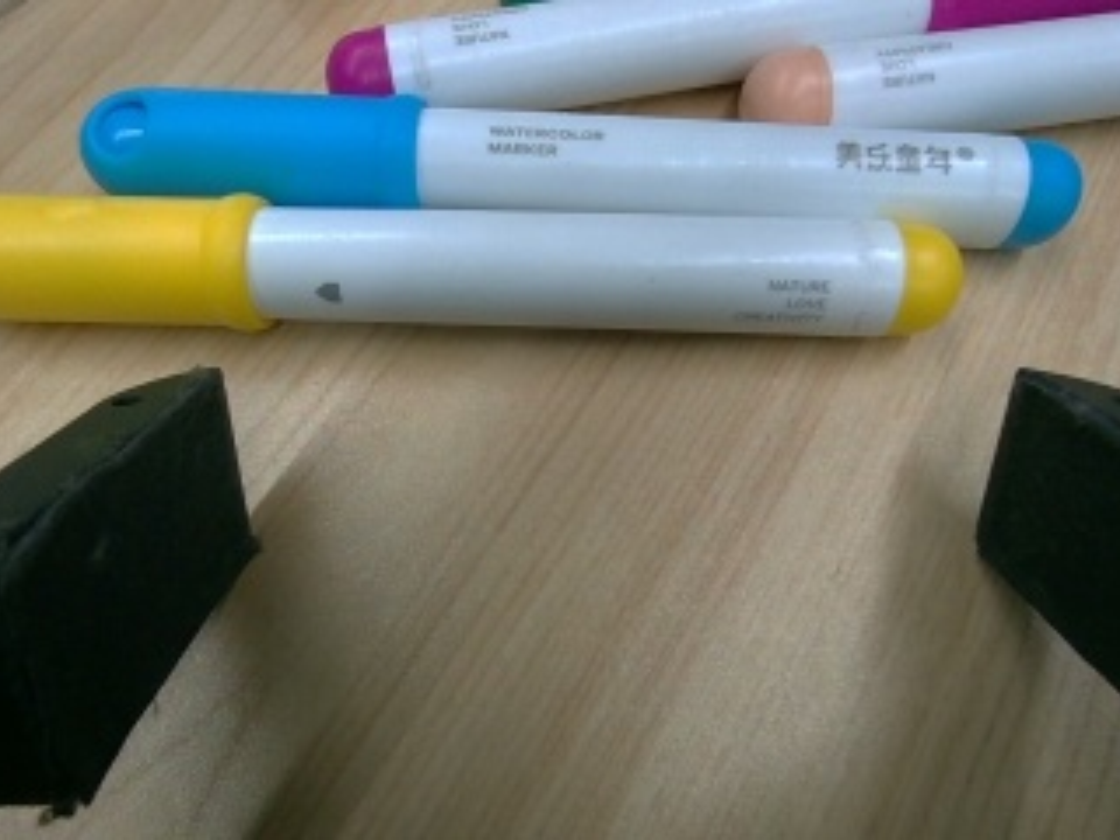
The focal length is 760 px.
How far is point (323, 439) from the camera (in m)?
0.10
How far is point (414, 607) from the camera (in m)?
0.09
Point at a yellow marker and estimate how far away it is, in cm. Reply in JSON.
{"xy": [411, 267], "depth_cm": 9.5}
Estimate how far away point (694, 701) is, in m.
0.09
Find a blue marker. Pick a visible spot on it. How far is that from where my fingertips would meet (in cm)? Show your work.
Where the fingertips would meet: at (624, 434), depth ≈ 11.2 cm
Blue marker: at (568, 159), depth ≈ 10.0 cm
Forward = object depth - fingertip depth = 10.0 - 11.2 = -1.2 cm
Right of the fingertips ≈ -0.8 cm
Down from the fingertips ≈ -3.6 cm
Total distance = sqrt(forward^2 + right^2 + down^2) = sqrt((-1.2)^2 + (-0.8)^2 + (-3.6)^2) = 3.9 cm
